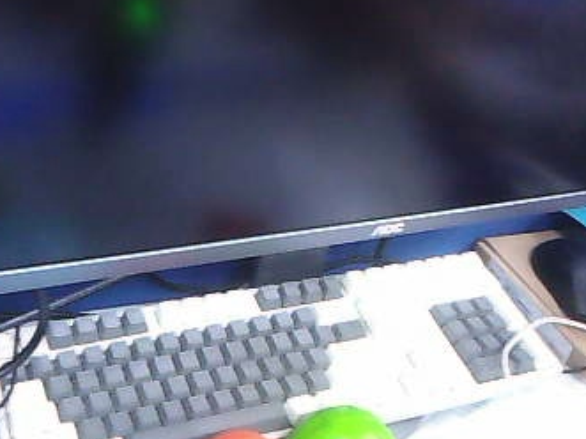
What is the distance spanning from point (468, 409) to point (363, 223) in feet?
0.700

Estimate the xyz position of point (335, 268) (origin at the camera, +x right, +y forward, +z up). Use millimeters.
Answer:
(37, 712, -43)

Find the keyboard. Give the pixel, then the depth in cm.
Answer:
[255,361], 60.2 cm

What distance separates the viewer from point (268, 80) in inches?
16.86

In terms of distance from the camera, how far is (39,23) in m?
0.351

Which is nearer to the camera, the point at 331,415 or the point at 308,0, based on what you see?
the point at 308,0

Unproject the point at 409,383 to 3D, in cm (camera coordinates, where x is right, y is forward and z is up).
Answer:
(8.9, 63.0, -12.6)

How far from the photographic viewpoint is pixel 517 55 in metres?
0.504

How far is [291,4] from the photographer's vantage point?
15.97 inches

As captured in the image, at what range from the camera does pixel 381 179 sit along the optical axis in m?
0.518

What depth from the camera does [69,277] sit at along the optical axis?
44.8 centimetres

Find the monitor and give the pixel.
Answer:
[308, 20]

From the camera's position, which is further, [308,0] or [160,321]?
[160,321]

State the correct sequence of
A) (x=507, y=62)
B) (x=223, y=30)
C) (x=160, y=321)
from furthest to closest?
(x=160, y=321) → (x=507, y=62) → (x=223, y=30)

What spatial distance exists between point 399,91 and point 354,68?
3.9cm

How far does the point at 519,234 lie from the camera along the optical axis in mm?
843

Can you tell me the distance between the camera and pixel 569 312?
747 millimetres

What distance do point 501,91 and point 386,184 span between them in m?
0.091

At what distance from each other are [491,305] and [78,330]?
0.351 m
